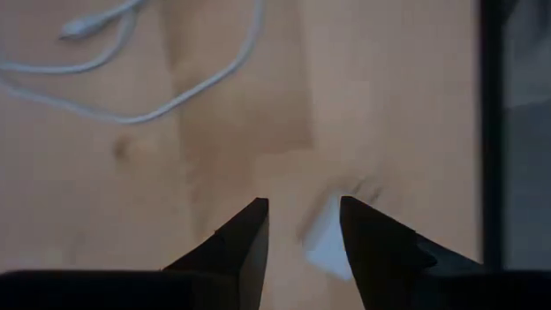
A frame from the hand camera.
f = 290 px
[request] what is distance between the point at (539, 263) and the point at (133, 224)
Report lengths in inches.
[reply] About 12.5 in.
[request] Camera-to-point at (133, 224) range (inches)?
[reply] About 7.5 in.
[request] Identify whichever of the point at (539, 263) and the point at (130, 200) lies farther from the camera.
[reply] The point at (539, 263).
